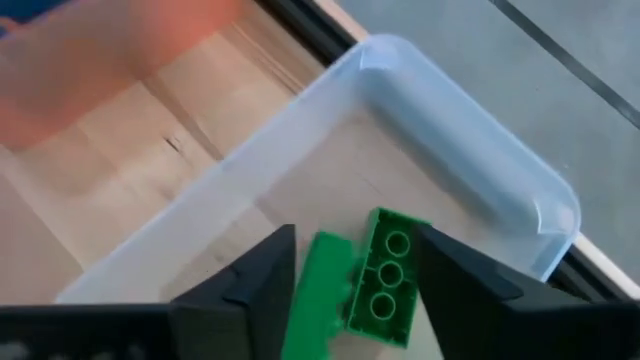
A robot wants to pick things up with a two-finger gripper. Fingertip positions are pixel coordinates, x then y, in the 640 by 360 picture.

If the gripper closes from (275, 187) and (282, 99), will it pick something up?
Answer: No

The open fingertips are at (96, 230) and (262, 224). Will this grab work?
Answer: Yes

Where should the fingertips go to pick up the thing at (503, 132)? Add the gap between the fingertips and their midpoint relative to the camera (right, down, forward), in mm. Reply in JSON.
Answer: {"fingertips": [[322, 65], [327, 141]], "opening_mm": 44, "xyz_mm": [0, -41, 171]}

